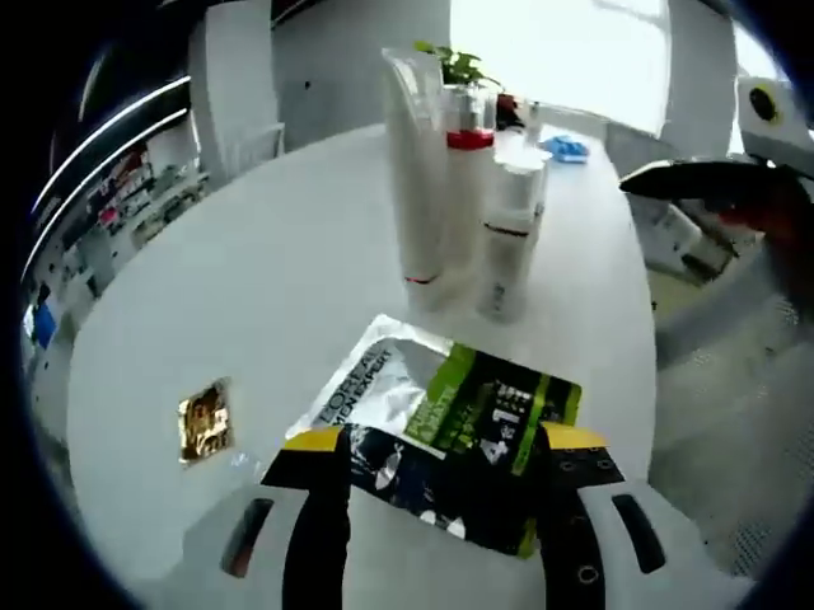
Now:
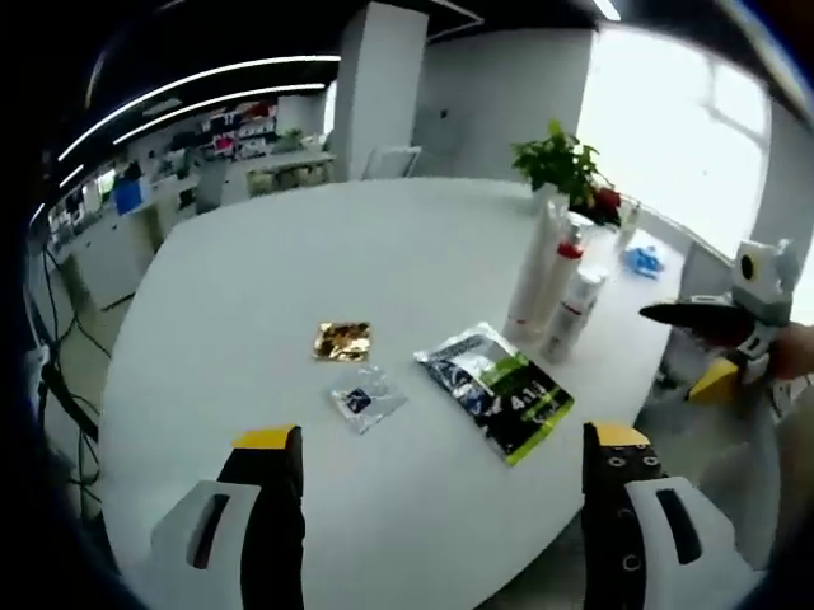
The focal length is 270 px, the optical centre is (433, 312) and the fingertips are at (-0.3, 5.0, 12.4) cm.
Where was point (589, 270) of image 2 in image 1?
[515, 157]
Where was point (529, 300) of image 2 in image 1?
[426, 240]
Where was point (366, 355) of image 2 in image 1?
[230, 435]
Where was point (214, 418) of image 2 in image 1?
out of view
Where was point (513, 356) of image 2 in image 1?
[447, 355]
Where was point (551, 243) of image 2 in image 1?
[429, 138]
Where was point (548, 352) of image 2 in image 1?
[493, 309]
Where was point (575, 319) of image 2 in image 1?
[518, 244]
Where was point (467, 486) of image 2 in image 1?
out of view
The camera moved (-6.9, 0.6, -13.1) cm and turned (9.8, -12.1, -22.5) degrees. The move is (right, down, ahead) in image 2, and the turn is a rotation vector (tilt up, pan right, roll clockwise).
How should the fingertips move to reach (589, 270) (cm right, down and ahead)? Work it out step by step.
Same point in image 1: (515, 157)
Lens distortion: too large to triangulate
Depth: about 25.9 cm
Right of the camera: about 17.1 cm
Down from the camera: about -4.7 cm
From the fingertips = (right, down, depth) - fingertips = (17.1, -4.7, 25.9) - (-0.3, 5.0, 12.4) = (17.4, -9.7, 13.5) cm
Would the fingertips close on that exact spot? no
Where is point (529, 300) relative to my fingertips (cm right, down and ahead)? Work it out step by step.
Same point in image 1: (426, 240)
Lens distortion: too large to triangulate
Depth: about 30.2 cm
Right of the camera: about 11.2 cm
Down from the camera: about -1.5 cm
From the fingertips = (right, down, depth) - fingertips = (11.2, -1.5, 30.2) - (-0.3, 5.0, 12.4) = (11.5, -6.5, 17.8) cm
Would the fingertips close on that exact spot? no
